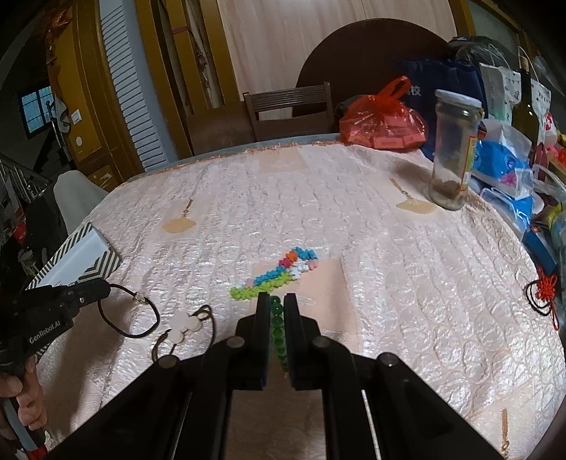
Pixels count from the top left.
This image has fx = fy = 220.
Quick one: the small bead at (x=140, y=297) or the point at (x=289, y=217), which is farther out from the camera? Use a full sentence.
Measured from the camera, the farther of the point at (x=289, y=217) and the small bead at (x=140, y=297) is the point at (x=289, y=217).
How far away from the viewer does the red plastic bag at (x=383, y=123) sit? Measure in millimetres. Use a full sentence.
The red plastic bag at (x=383, y=123) sits 430 mm from the camera.
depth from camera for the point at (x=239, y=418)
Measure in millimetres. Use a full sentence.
From the viewpoint of this photo, the point at (x=239, y=418) is 117 mm away.
